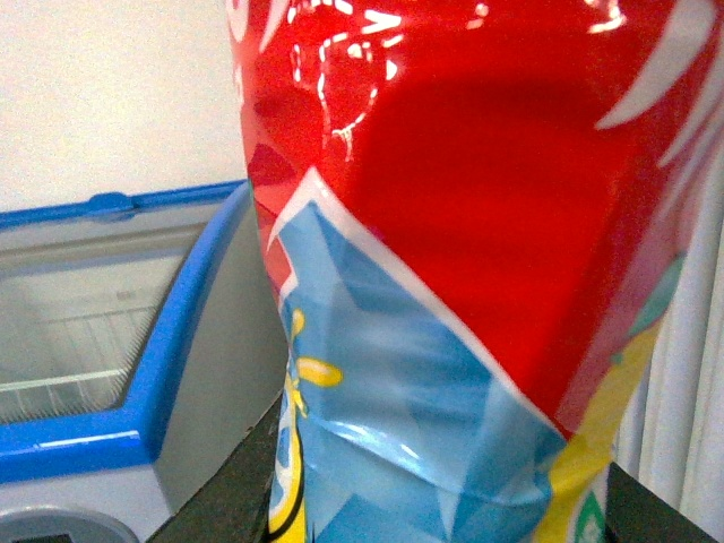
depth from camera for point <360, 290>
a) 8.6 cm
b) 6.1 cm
b
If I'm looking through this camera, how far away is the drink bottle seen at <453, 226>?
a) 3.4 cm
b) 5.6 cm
b
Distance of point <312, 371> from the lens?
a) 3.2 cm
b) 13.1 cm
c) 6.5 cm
c
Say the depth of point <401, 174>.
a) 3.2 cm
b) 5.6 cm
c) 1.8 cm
b
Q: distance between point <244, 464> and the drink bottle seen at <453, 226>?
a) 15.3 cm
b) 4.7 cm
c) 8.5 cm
b
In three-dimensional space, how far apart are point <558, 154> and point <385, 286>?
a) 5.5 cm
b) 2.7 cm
b
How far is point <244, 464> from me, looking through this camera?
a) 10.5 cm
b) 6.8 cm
b
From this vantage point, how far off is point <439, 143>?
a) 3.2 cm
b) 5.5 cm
b
